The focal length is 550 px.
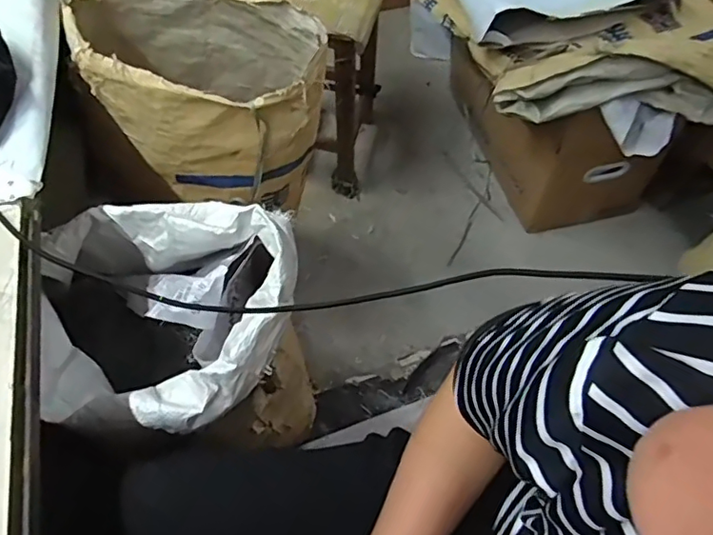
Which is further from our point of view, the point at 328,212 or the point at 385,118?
the point at 385,118

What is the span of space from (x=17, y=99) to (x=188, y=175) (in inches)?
11.07

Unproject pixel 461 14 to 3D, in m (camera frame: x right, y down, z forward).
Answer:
(0.233, -0.567, 1.208)

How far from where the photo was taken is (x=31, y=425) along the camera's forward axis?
1.347ft

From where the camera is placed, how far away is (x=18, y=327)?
1.437 ft

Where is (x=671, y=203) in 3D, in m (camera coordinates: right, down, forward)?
(0.843, -0.178, 1.535)

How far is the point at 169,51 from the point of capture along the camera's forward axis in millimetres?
957

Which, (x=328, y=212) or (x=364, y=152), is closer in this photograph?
(x=328, y=212)

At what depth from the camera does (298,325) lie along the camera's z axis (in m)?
1.233

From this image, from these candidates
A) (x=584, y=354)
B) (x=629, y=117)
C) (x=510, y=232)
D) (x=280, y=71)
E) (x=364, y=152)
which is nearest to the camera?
(x=584, y=354)

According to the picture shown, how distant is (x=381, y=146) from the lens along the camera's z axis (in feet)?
5.557

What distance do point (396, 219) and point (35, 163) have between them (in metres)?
1.045

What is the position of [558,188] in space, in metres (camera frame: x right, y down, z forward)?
(0.498, -0.201, 1.392)

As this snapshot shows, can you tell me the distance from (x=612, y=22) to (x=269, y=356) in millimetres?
957

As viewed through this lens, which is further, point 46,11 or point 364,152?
point 364,152

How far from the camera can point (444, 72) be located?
1870mm

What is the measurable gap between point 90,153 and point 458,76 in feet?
3.700

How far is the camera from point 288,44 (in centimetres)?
89.0

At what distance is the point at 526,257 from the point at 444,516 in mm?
1127

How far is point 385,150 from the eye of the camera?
168.9 centimetres

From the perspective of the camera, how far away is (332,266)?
56.41 inches

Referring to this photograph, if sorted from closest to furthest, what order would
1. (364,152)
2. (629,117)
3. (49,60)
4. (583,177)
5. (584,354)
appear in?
(584,354), (49,60), (629,117), (583,177), (364,152)

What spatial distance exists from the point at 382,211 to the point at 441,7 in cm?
53.1
